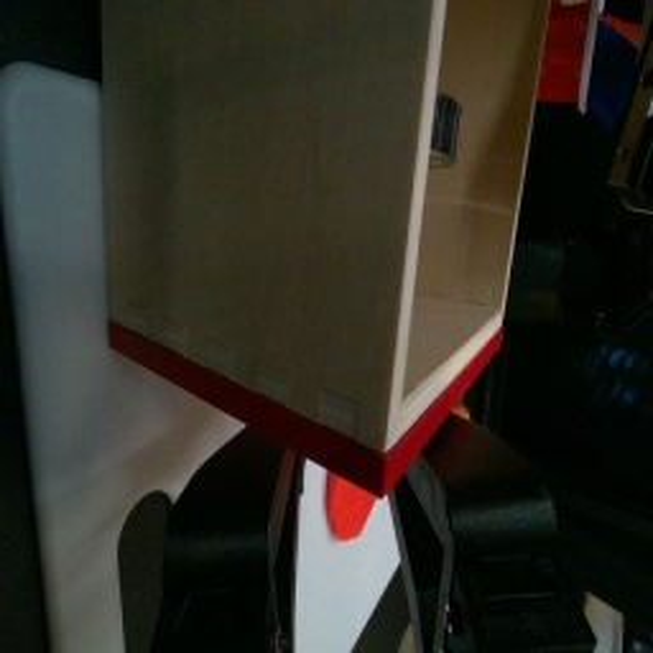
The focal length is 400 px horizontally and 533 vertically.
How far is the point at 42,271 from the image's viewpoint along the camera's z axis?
0.10 meters

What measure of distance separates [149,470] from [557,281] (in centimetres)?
49.1

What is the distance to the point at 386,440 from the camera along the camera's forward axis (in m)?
0.07

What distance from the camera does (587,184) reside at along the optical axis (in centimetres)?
60.9

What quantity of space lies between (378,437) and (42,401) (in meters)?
0.09

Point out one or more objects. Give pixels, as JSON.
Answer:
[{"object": "metal cutter", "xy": [447, 123]}]

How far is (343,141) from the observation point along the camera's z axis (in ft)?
0.21

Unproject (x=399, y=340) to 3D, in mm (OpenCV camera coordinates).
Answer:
(11, 1, 64)

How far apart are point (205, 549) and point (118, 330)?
6.2 cm

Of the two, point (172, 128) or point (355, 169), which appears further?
point (172, 128)

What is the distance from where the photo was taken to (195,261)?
89mm

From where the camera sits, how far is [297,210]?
0.07m

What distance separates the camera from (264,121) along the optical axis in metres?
0.07

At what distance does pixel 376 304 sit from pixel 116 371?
91 millimetres

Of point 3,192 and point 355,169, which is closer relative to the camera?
point 355,169

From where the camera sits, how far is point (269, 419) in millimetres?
81

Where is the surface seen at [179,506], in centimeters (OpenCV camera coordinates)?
(-2.8, 2.5, 7.6)
